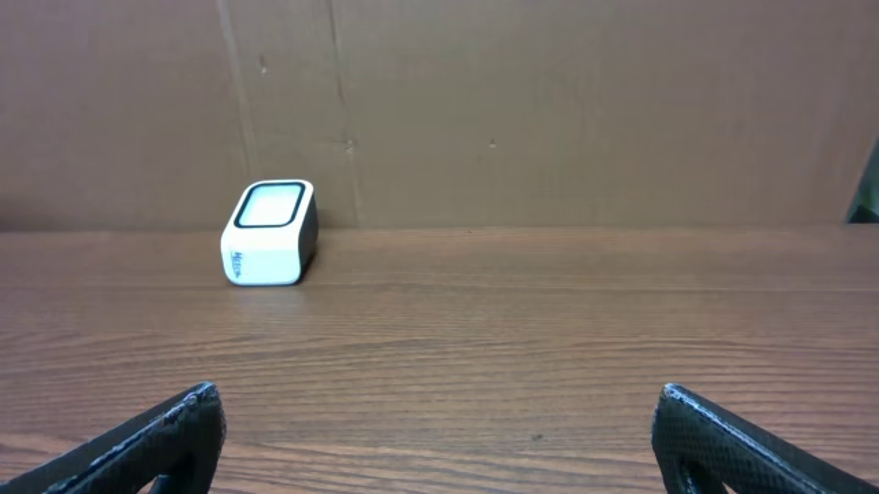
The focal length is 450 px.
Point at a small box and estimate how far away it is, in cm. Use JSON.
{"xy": [269, 233], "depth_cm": 49.7}
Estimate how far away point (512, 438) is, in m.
0.309
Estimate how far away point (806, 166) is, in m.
0.583
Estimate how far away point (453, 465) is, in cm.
29.1
